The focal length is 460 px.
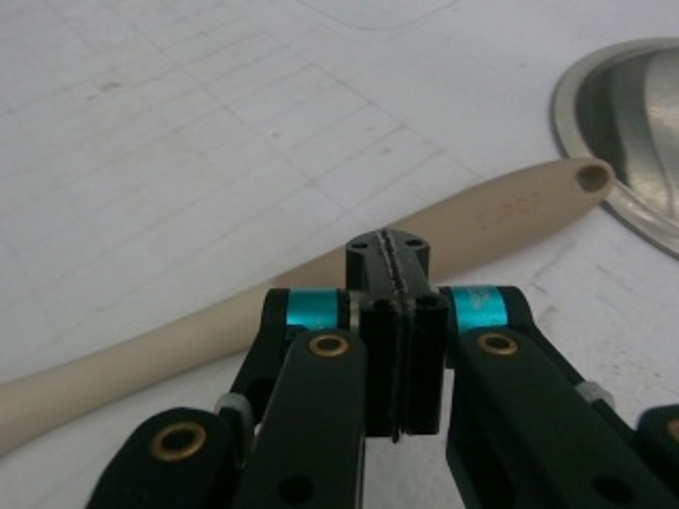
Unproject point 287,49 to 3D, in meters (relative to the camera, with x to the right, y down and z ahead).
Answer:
(-0.025, -0.098, 0.220)

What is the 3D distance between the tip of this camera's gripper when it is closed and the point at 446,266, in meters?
0.035

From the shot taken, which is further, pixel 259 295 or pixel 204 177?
pixel 204 177

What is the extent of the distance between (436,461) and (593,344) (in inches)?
2.25

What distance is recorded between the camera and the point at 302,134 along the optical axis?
0.602 ft

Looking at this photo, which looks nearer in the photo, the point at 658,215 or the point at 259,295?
the point at 259,295

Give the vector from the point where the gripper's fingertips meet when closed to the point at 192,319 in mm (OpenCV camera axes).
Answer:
(-49, 12, 16)

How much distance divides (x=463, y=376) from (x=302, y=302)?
29 millimetres

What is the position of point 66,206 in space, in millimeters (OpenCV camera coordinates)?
(-97, -17, 162)

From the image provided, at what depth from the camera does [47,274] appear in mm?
145

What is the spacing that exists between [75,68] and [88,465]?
0.181 m

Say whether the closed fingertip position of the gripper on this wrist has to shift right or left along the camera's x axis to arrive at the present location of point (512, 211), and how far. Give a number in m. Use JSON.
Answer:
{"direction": "right", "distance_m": 0.046}

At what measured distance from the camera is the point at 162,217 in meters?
0.159

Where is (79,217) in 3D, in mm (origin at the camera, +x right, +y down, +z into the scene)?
(-90, -13, 159)

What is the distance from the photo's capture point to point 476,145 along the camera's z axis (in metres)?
0.180

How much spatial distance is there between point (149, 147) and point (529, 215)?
5.57 inches

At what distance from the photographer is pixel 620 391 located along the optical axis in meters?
0.123

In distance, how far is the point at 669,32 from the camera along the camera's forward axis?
0.749 feet

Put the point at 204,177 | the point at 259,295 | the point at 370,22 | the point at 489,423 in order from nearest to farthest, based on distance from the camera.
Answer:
the point at 489,423 < the point at 259,295 < the point at 204,177 < the point at 370,22

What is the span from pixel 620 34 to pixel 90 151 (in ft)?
0.822

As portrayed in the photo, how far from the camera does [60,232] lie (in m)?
0.155

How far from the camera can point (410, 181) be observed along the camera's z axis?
0.168 metres

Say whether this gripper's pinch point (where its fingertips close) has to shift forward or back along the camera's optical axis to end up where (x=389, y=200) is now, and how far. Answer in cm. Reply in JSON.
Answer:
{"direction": "forward", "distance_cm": 5.1}

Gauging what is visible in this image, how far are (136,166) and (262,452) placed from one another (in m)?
0.153

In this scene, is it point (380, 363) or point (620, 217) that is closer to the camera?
point (380, 363)

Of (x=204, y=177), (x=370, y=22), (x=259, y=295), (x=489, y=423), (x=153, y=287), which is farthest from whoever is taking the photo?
(x=370, y=22)

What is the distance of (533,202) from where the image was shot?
0.144m
